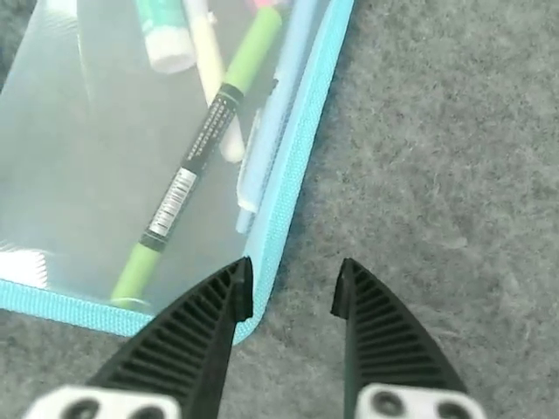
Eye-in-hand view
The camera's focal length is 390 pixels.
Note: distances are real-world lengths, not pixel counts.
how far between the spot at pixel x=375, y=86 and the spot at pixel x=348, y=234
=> Around 77 millimetres, point to point.
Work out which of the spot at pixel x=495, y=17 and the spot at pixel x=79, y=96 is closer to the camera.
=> the spot at pixel x=79, y=96
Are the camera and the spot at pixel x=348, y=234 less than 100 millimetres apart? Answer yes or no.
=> No
